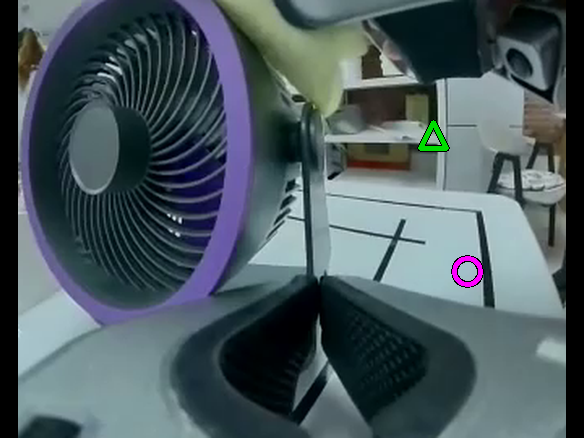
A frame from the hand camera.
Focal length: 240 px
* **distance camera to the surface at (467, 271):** 0.2 m.
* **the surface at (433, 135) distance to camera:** 1.5 m.
